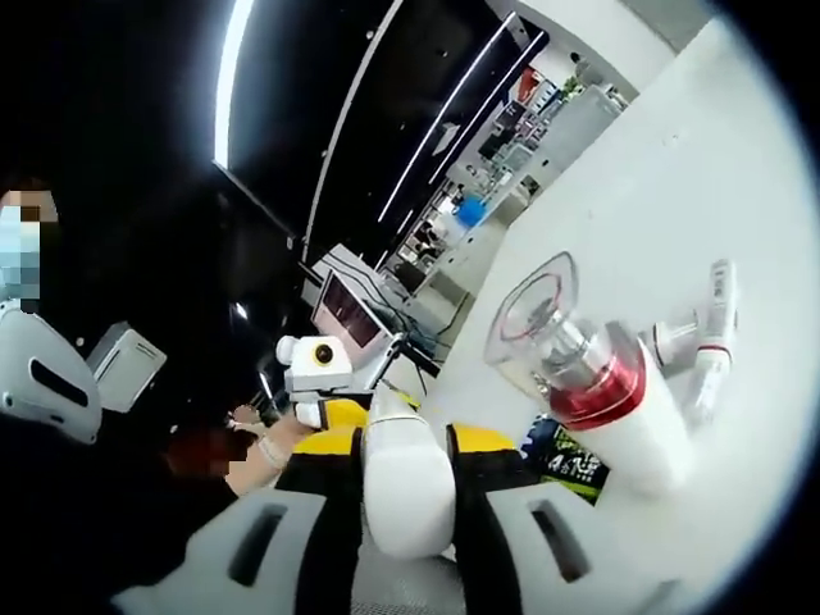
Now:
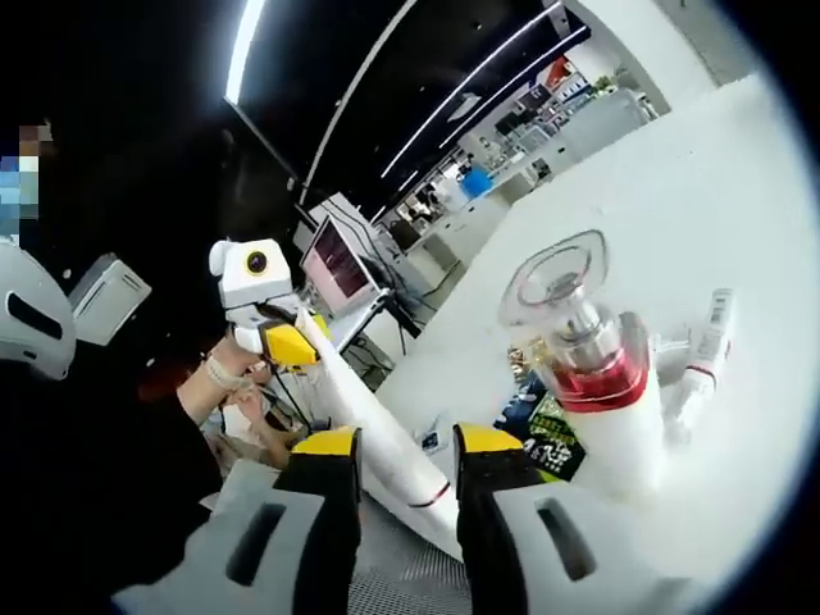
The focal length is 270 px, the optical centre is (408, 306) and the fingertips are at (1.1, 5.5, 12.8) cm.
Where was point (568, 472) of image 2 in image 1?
[599, 480]
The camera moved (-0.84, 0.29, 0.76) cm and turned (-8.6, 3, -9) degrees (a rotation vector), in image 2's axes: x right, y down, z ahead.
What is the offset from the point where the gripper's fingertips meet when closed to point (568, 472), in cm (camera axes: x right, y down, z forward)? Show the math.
Match in image 1: (599, 480)
Lens distortion: too large to triangulate
Depth by eye ≈ 14.6 cm
Right of the camera ≈ 11.9 cm
Down from the camera ≈ 12.3 cm
Offset = (right, down, depth) - fingertips = (11.9, 12.3, 14.6) - (1.1, 5.5, 12.8) = (10.8, 6.8, 1.8) cm
Is that point where the fingertips would close? no
